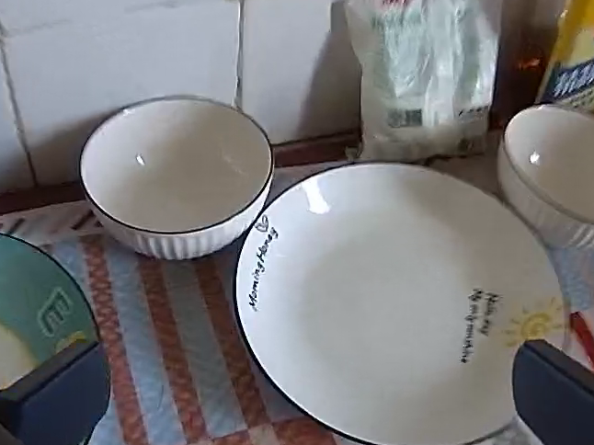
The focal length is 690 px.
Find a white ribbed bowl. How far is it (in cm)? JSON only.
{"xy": [177, 174], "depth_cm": 44.5}
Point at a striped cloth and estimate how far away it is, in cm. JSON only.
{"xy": [197, 444], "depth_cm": 35.1}
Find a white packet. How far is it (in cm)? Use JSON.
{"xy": [427, 20], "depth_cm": 45.3}
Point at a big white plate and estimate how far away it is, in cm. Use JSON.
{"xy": [391, 290], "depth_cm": 42.9}
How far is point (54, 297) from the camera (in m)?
0.379
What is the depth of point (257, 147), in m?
0.431
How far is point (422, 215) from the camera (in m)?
0.461
